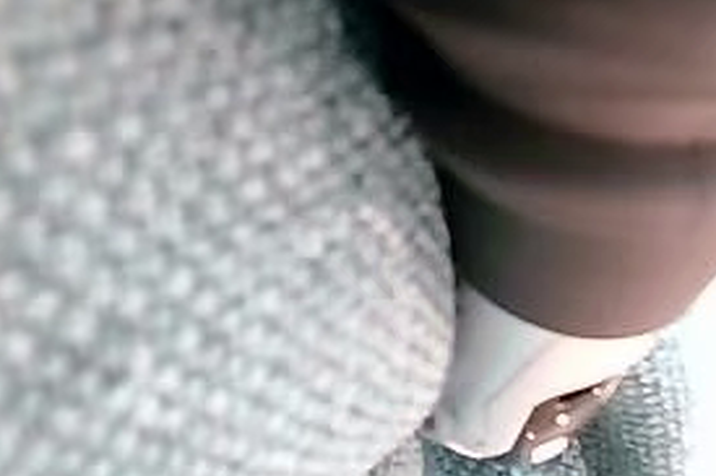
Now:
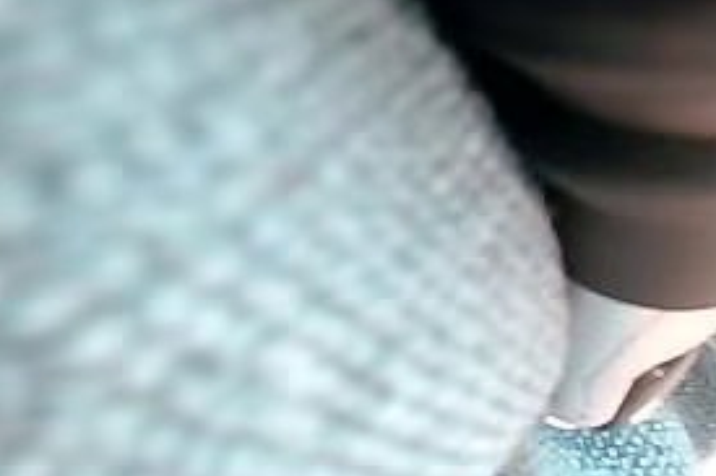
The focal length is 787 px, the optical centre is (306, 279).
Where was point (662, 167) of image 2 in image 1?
on the gripper
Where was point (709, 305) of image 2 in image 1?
on the gripper
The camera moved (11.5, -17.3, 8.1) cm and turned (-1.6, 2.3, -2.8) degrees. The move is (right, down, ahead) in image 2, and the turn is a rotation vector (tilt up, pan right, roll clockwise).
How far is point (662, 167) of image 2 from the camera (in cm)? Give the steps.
Same point in image 1: it moves with the camera, so can't triangulate
Depth ≈ 6.5 cm
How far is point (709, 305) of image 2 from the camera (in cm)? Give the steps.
Same point in image 1: it moves with the camera, so can't triangulate
Depth ≈ 8.0 cm
